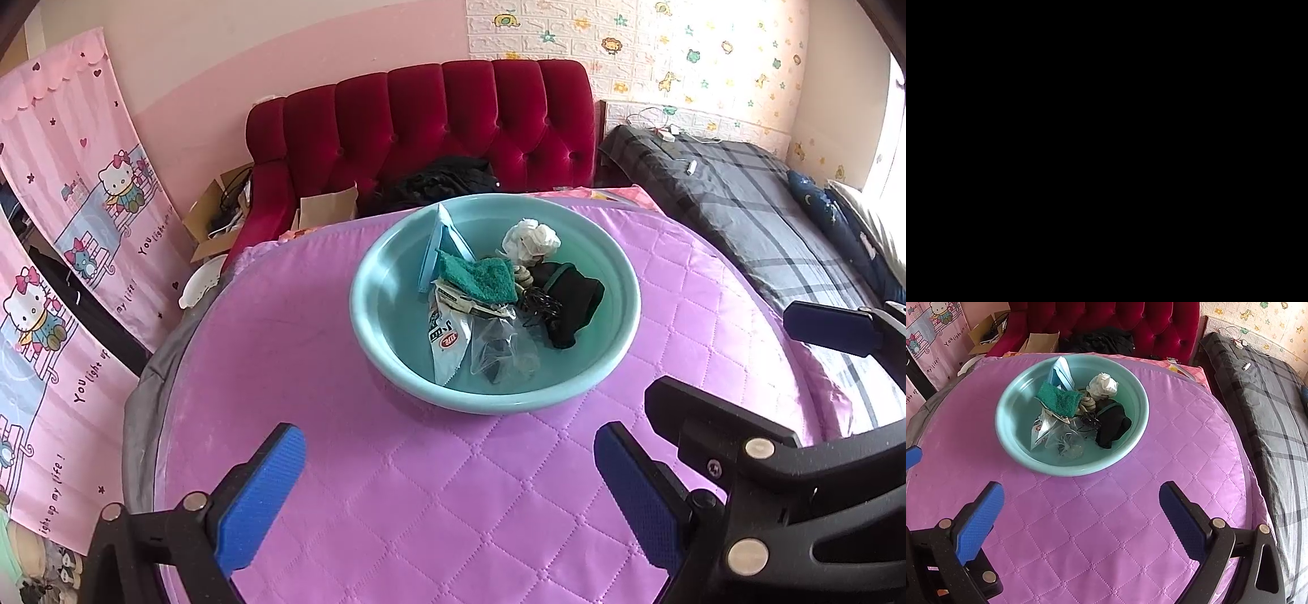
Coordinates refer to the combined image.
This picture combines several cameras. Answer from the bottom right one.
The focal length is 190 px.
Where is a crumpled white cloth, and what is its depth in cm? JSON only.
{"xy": [1102, 387], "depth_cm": 34.5}
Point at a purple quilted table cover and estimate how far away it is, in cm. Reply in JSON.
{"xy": [1178, 445], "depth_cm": 35.3}
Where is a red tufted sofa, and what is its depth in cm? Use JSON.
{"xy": [1104, 304], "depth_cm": 95.2}
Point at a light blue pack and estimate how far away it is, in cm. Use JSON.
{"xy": [1061, 373], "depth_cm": 36.2}
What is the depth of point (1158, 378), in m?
0.468
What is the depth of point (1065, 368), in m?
0.386
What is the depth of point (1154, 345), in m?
1.055
